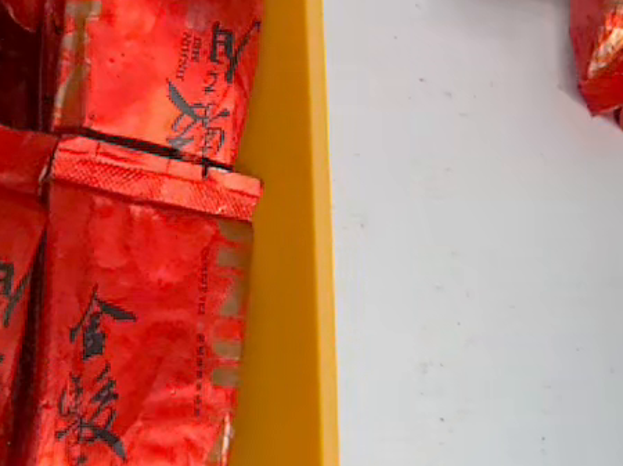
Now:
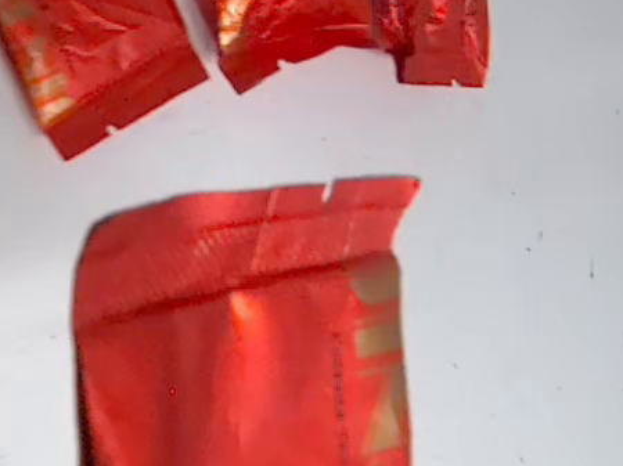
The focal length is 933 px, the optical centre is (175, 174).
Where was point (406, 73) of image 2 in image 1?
[620, 116]
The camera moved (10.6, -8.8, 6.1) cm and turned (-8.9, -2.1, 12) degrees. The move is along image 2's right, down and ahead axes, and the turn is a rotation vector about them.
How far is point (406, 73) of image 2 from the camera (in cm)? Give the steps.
Same point in image 1: (620, 116)
Lens distortion: small, but non-square pixels can throw off triangulation
Depth ≈ 30.0 cm
